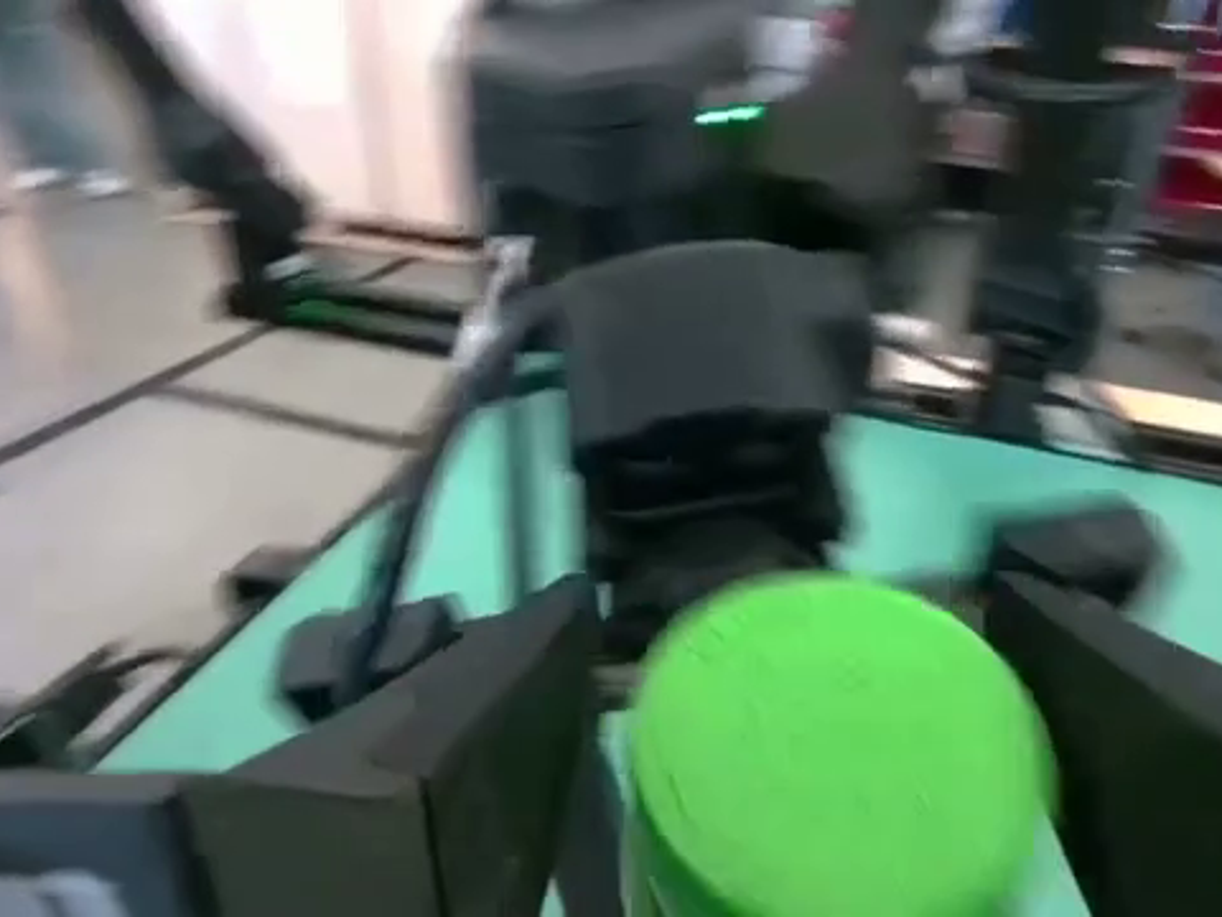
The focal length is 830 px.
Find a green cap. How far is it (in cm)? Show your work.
Location: (841, 762)
Edge pixels: (632, 745), (1045, 745)
Span in the image = 1045 − 632 = 413 px
Physical span ≈ 4.1 cm
Distance = focal length × physical span ÷ span in the image = 830 × 4.1 ÷ 413 = 8.2 cm
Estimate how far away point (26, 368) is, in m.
2.24
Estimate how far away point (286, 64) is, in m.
2.93
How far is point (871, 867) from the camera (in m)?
0.07
